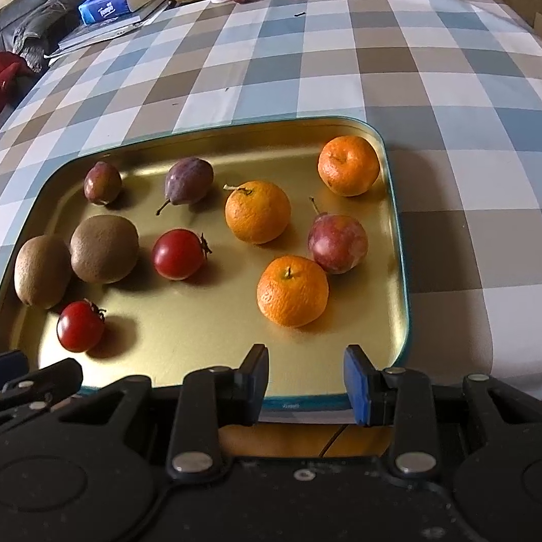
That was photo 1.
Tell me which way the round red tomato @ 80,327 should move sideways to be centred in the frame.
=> right
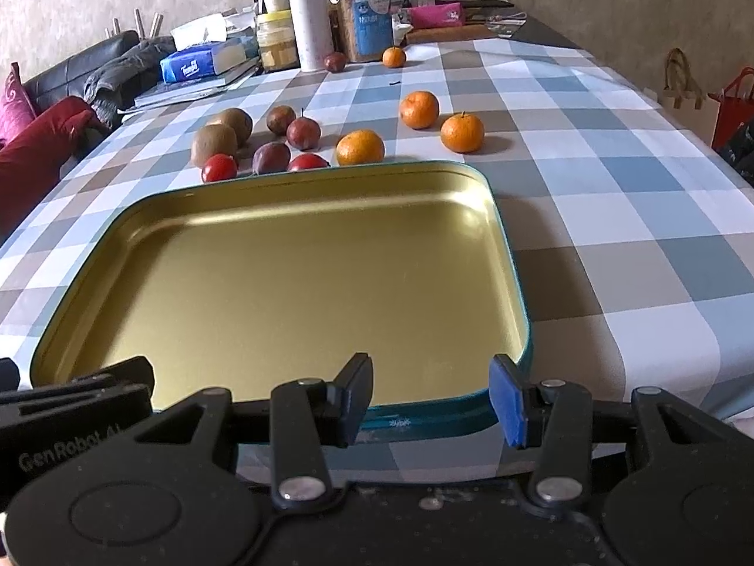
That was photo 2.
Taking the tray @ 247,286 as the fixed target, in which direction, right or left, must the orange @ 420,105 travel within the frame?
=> left
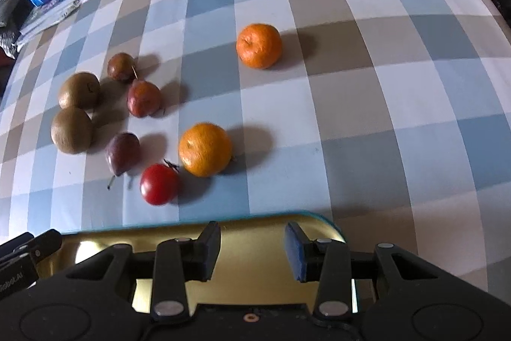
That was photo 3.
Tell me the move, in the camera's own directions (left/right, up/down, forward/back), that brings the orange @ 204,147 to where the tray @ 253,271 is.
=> right 0.036 m, down 0.095 m, back 0.004 m
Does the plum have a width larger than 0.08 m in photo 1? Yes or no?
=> no
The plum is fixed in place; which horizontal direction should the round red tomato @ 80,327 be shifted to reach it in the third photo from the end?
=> right
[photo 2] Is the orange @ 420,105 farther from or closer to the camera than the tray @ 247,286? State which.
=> farther
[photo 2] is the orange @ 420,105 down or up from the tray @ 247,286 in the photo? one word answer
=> up
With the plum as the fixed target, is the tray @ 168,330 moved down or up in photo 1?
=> up
